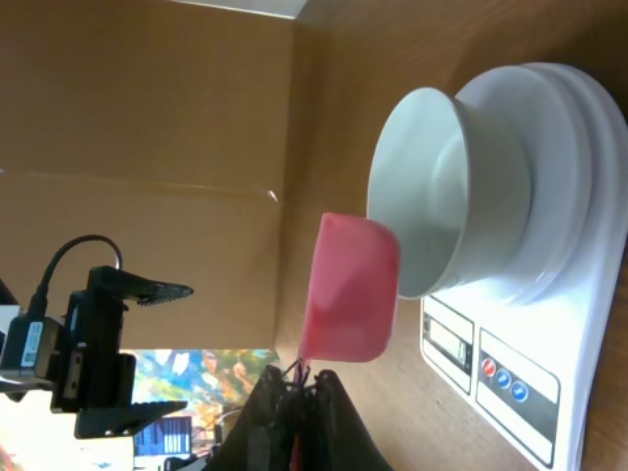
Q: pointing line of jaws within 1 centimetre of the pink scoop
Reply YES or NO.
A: NO
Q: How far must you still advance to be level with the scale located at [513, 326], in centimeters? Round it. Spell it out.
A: thirteen centimetres
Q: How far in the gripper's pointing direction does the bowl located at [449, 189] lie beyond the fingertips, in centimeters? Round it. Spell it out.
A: twenty centimetres
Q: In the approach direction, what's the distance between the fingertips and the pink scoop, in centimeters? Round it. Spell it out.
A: two centimetres
